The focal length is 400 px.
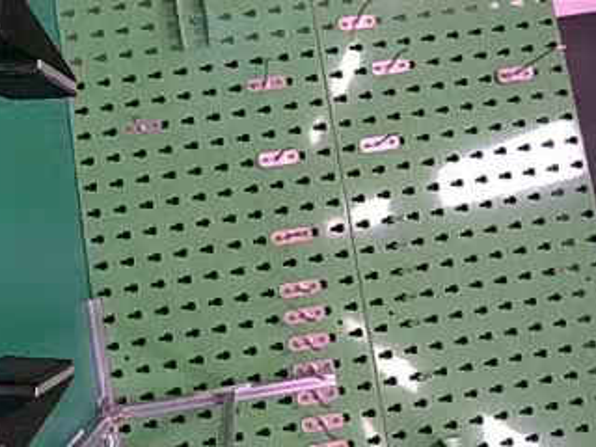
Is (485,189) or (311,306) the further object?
(485,189)

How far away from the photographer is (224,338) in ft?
2.403

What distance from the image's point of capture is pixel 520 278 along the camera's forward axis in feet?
2.711

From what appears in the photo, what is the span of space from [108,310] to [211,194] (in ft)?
0.935

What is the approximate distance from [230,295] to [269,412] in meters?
0.227

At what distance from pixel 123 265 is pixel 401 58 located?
67.3 cm

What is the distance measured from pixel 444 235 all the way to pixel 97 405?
71.4 cm

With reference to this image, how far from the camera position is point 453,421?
781mm

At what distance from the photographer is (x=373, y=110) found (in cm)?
80.6

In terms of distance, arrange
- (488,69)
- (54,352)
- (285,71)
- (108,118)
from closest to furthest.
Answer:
(54,352) → (108,118) → (285,71) → (488,69)

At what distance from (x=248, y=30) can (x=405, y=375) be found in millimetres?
730

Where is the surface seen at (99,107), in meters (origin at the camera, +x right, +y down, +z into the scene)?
(-0.379, -0.223, 0.734)

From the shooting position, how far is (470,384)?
2.588ft

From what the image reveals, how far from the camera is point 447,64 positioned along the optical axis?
2.730ft

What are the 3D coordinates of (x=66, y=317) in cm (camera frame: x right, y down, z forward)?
(-36.8, 15.0, 60.3)

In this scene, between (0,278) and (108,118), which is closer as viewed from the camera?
(0,278)

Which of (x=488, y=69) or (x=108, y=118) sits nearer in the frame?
(x=108, y=118)

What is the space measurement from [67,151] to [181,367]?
1.464ft

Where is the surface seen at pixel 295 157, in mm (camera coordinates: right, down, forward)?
(-7, -127, 777)

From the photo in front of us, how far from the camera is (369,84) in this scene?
31.80 inches

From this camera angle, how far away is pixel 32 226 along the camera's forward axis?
1.772 feet

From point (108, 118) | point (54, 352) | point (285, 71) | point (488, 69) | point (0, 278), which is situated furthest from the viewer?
point (488, 69)

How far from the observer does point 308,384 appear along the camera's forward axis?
72.5 cm
